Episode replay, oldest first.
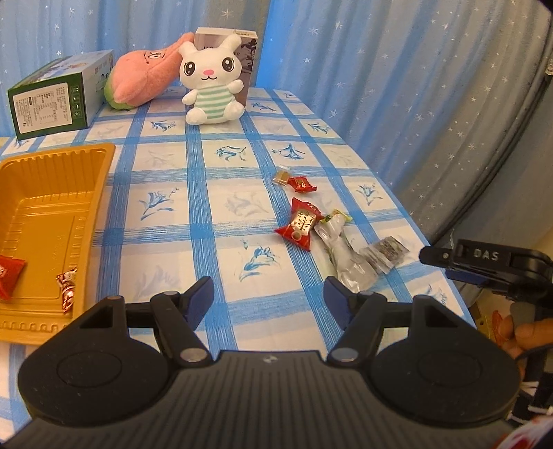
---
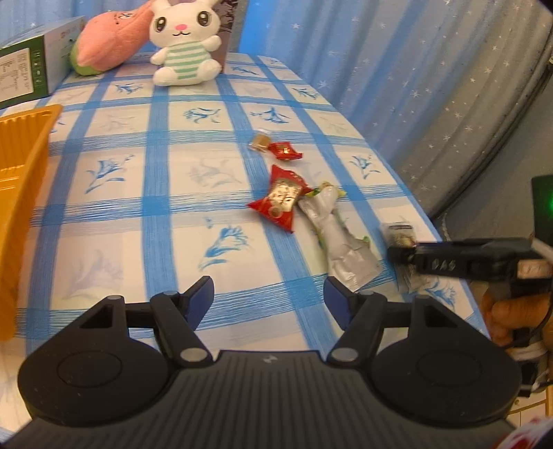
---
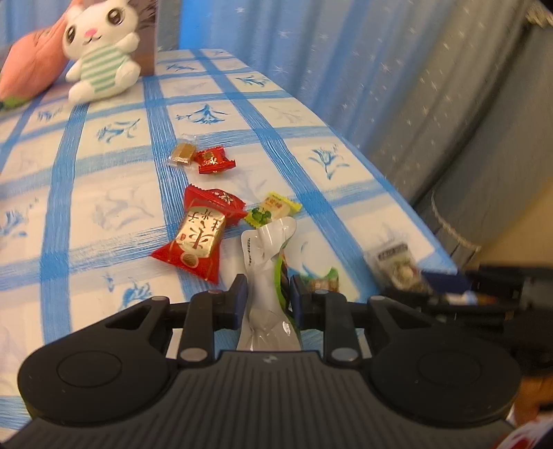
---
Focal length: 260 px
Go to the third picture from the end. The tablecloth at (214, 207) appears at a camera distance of 0.346 metres.
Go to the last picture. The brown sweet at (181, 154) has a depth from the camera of 0.239 metres.
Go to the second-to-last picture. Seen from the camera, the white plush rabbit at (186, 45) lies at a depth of 0.338 metres.
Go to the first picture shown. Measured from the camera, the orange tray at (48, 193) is 0.283 metres away.
